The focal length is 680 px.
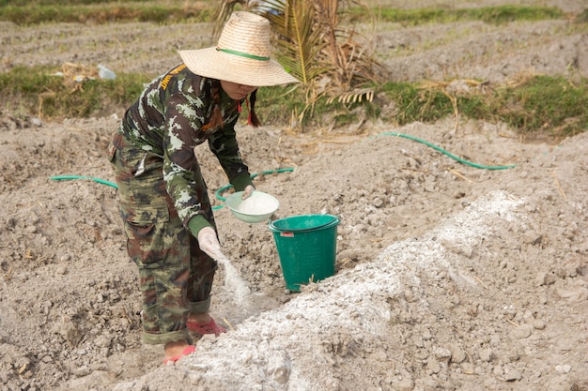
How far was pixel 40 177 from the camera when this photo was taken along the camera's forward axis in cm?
521

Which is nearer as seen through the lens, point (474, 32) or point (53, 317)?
point (53, 317)

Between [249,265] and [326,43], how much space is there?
149 inches

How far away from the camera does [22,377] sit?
290 centimetres

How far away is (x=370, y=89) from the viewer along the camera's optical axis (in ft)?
22.3

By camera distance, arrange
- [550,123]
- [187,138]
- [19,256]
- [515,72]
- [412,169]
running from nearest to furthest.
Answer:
[187,138] < [19,256] < [412,169] < [550,123] < [515,72]

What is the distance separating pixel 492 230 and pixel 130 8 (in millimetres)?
11126

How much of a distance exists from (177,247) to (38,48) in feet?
27.6

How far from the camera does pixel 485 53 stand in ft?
31.8

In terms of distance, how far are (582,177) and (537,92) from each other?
203 centimetres

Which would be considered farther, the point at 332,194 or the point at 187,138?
the point at 332,194

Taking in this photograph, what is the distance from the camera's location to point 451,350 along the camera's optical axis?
121 inches

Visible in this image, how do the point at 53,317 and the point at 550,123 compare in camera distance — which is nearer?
the point at 53,317

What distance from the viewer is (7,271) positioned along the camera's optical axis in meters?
3.82

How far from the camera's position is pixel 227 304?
12.1ft

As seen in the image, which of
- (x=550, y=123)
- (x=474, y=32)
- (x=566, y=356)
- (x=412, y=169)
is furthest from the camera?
(x=474, y=32)

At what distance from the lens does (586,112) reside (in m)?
6.16

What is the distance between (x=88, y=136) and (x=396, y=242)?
3.15 meters

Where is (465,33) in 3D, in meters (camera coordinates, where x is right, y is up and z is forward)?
(2.80, 2.66, 11.08)

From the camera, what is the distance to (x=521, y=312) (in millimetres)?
3463

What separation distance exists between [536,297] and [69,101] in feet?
17.8

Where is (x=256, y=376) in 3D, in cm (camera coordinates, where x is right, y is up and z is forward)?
(-14, -66, 248)

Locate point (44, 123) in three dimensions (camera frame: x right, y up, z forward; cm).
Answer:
(-243, 71, 662)
